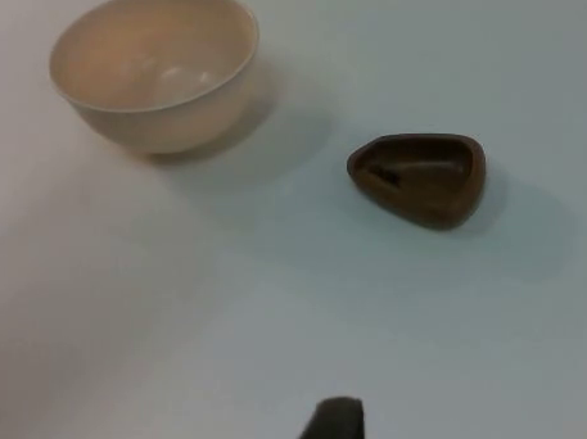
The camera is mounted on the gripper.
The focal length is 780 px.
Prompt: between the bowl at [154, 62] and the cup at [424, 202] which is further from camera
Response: It's the bowl.

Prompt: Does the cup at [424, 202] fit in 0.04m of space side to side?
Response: nope

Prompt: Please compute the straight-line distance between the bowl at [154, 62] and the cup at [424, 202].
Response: About 0.262m, straight-line.

